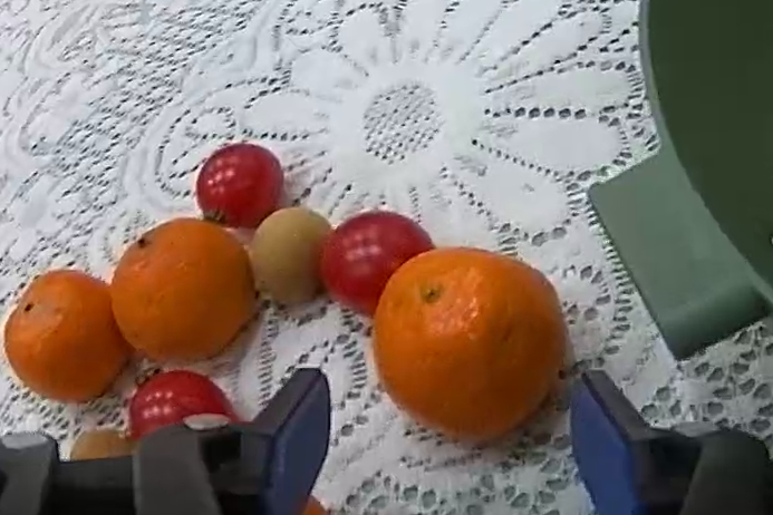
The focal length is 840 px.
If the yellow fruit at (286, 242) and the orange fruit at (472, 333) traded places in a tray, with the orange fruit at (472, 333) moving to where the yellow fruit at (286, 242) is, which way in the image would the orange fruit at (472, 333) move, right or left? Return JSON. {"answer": "left"}
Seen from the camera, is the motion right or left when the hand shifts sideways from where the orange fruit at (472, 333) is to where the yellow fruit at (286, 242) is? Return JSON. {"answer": "left"}
